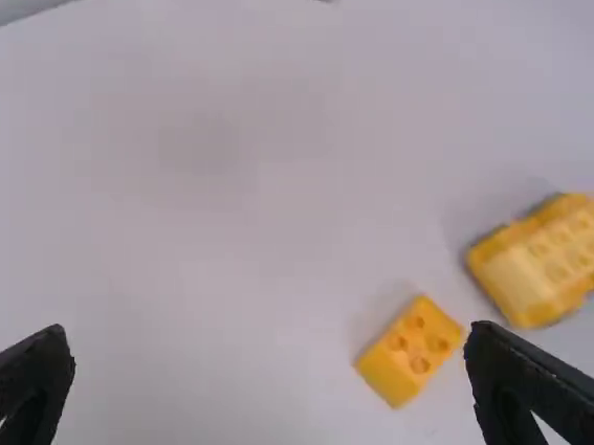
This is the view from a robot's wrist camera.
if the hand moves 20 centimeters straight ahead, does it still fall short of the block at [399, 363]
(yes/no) no
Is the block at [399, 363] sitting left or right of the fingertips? right
